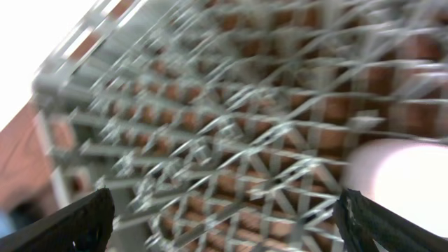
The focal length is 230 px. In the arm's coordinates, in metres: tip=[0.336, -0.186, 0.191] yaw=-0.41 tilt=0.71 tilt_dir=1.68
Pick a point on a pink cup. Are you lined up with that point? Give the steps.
Pink cup: at (400, 182)
Going straight down, the gripper lands at: (284, 180)
Error right in the image ~ 0.094 m
Error up in the image ~ 0.006 m
Image right, in the arm's axes = (cos(yaw), sin(yaw)) = (cos(-0.41), sin(-0.41)) = (0.917, -0.399)
Image up, in the arm's axes = (-sin(yaw), cos(yaw)) = (0.399, 0.917)
Move = error right * image right + error up * image up = 0.094 * (0.917, -0.399) + 0.006 * (0.399, 0.917) = (0.089, -0.032) m
Target = tip + move = (0.336, -0.186) + (0.089, -0.032) = (0.425, -0.218) m
Length of the move = sqrt(0.089**2 + (-0.032)**2) = 0.095 m
Lined up (within 0.02 m)? 0.095 >= 0.02, so no
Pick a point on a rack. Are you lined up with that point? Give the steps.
Rack: at (231, 126)
Going straight down, the gripper lands at: (284, 180)
Error right in the image ~ -0.064 m
Error up in the image ~ 0.068 m
Image right, in the arm's axes = (cos(yaw), sin(yaw)) = (cos(-0.41), sin(-0.41)) = (0.917, -0.399)
Image up, in the arm's axes = (-sin(yaw), cos(yaw)) = (0.399, 0.917)
Move = error right * image right + error up * image up = -0.064 * (0.917, -0.399) + 0.068 * (0.399, 0.917) = (-0.032, 0.088) m
Target = tip + move = (0.336, -0.186) + (-0.032, 0.088) = (0.304, -0.098) m
Length of the move = sqrt((-0.032)**2 + 0.088**2) = 0.094 m
Lined up (within 0.02 m)? 0.094 >= 0.02, so no
